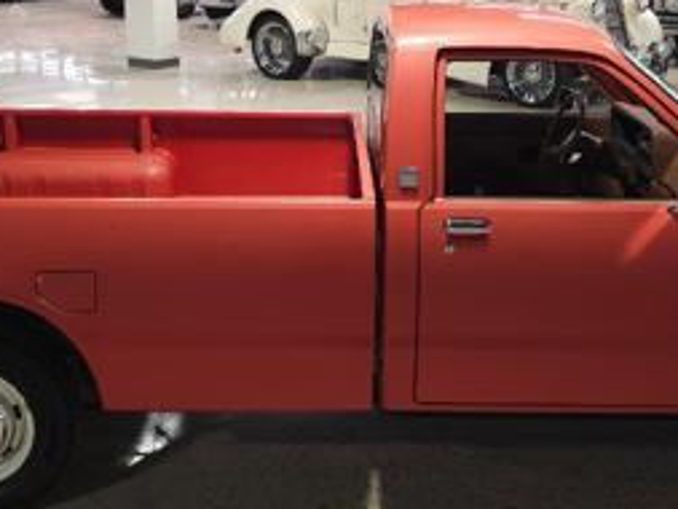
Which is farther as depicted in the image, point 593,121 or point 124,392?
point 593,121

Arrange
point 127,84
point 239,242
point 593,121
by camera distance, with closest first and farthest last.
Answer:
point 239,242 < point 593,121 < point 127,84

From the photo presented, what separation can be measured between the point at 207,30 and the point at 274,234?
1578cm

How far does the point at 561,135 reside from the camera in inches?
183

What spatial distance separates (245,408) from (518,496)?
1030 millimetres

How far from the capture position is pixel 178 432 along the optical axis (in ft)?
15.0

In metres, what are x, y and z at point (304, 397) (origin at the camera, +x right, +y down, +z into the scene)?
(-0.11, 0.47, 3.83)

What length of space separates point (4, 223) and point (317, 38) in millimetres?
10080

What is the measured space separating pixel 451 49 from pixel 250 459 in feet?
5.63

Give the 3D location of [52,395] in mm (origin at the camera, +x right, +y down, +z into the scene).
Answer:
(-936, 456, 3793)

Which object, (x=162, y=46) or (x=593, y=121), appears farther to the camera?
(x=162, y=46)

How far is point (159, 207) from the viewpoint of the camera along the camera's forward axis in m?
3.61

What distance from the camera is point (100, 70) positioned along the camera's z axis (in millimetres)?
14539

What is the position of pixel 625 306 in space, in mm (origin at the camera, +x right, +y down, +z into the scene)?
(935, 169, 3711)

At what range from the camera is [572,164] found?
15.0 ft

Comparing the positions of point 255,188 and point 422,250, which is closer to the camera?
point 422,250

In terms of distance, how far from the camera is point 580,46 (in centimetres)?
380

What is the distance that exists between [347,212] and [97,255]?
799mm

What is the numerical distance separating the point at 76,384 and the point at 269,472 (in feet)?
2.65

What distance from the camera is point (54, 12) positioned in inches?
867

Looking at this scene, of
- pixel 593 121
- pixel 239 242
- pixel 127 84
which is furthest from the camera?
pixel 127 84

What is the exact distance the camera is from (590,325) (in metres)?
3.74

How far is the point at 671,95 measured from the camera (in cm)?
379
